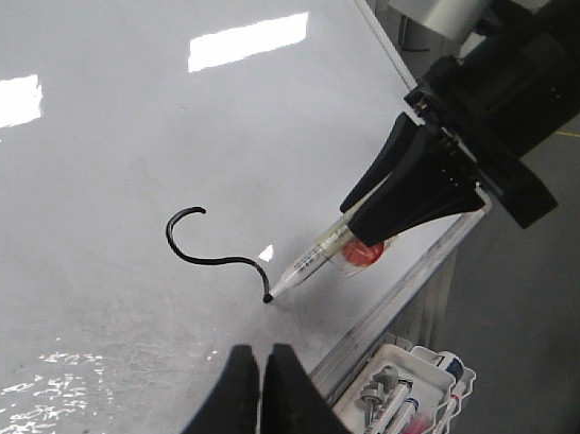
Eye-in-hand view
Is the gripper lined up with the stroke @ (x=199, y=258) to within 1 in? (Y/N)
Answer: N
Along the approach axis only, how far from the fingertips to the stroke @ (x=199, y=258)? (in inches) Roughly is fine. Leave out the unit.
Answer: 8
